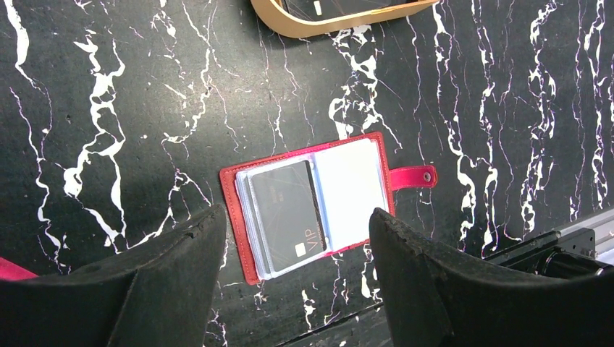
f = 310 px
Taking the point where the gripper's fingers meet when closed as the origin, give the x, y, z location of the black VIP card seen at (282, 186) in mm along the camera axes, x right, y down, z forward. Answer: (-13, -10, 113)
